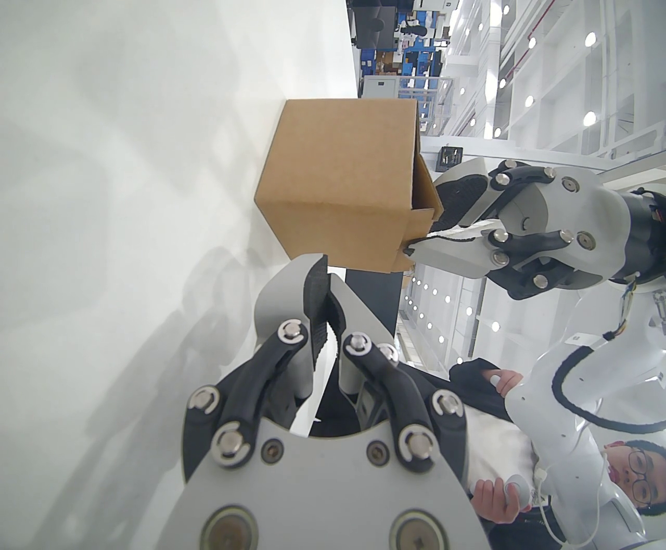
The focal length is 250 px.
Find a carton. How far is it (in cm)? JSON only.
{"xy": [339, 182], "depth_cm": 12.8}
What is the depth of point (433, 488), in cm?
5.1
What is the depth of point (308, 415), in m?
0.352
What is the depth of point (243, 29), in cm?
10.2
